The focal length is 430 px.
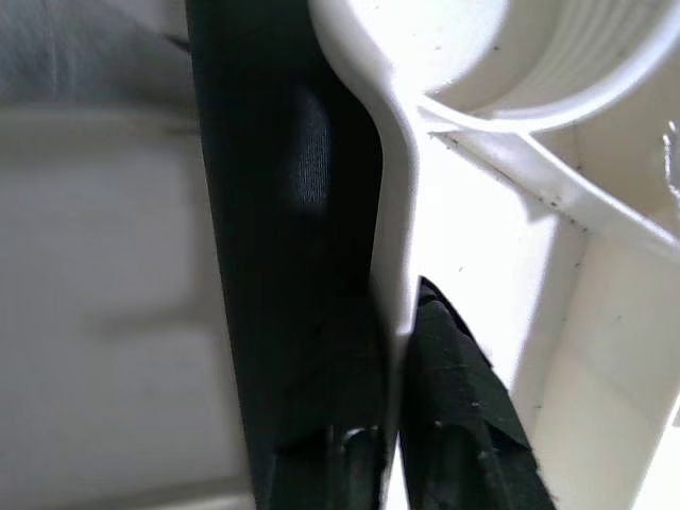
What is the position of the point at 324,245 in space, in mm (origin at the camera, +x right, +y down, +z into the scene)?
(-3, -1, 104)

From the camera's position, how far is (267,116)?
98 mm

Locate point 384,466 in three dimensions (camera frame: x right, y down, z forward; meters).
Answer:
(0.007, 0.033, 0.065)

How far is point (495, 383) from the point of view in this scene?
68 millimetres

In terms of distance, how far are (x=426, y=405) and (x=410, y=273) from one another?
0.021 m

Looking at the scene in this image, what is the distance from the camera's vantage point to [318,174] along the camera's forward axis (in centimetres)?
10.1

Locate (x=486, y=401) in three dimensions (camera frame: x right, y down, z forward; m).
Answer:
(0.022, 0.023, 0.063)

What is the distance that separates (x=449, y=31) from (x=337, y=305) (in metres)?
0.077

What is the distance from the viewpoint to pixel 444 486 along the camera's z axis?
2.47 inches

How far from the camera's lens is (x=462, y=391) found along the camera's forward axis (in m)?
0.063

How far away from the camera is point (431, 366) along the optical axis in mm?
67

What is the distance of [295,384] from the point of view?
0.064m

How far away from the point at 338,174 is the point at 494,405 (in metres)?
0.059

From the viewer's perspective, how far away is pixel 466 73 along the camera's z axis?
110 millimetres

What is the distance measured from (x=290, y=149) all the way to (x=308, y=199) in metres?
0.012

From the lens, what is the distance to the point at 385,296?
76 millimetres
